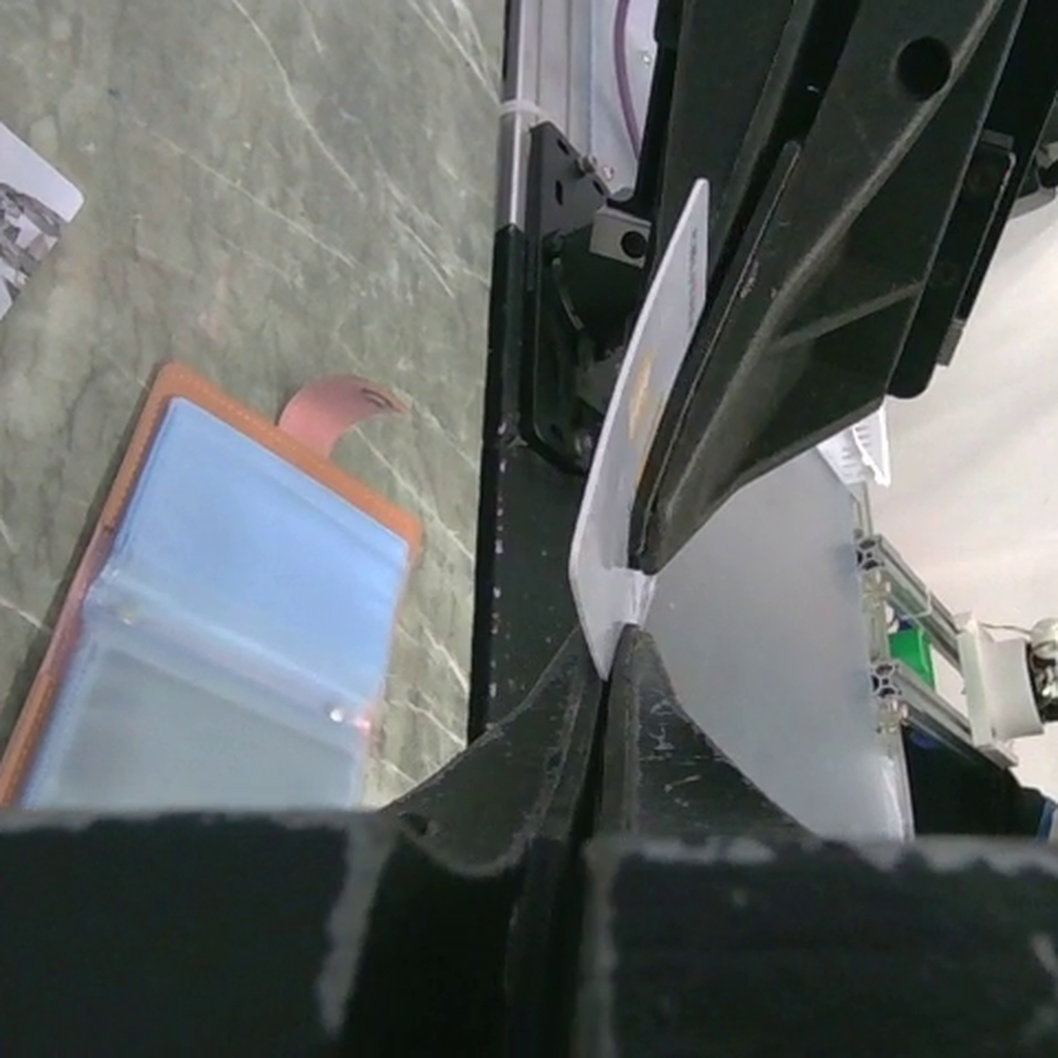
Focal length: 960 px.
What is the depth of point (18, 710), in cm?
22.3
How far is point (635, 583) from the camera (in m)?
0.14
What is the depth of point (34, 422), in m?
0.24
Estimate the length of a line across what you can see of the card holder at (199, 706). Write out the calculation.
Physical span ≈ 9.6 cm
Edges: (75, 582), (376, 702)
Span in the image = √((376 − 75)² + (702 − 582)²) = 324 px
